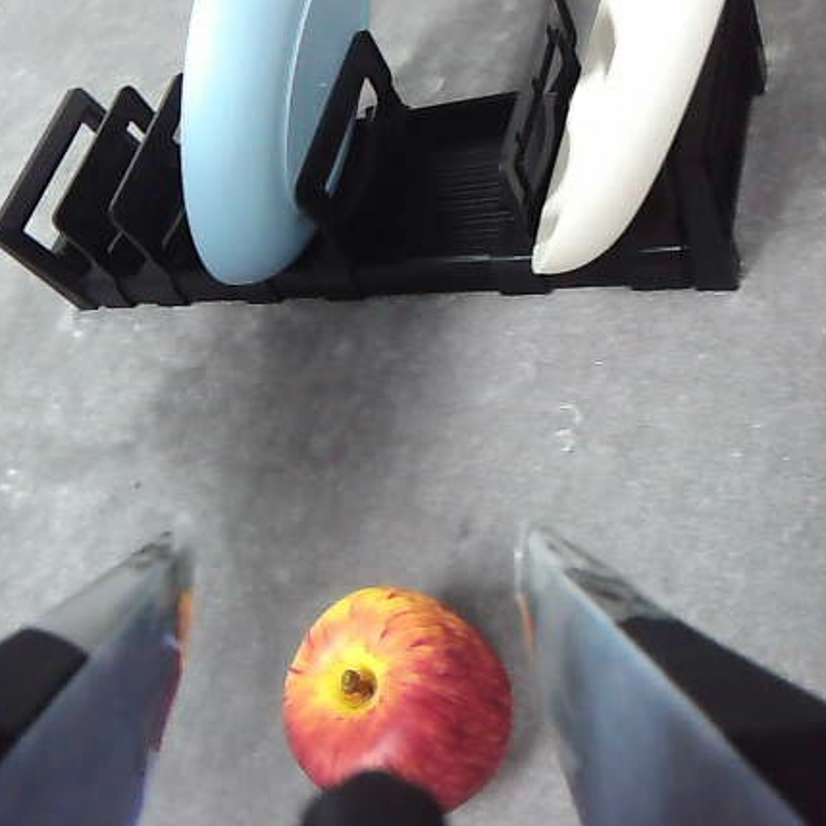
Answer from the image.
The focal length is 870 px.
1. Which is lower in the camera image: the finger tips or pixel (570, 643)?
In the camera image, pixel (570, 643) appears lower than the finger tips.
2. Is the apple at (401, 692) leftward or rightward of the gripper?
Right, as far as I can tell.
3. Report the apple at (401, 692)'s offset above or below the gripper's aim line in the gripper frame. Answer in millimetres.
Shift 110mm down.
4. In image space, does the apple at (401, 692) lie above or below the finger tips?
In the photo, the apple at (401, 692) is below the finger tips.
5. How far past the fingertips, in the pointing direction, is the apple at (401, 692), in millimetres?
Still 96mm.
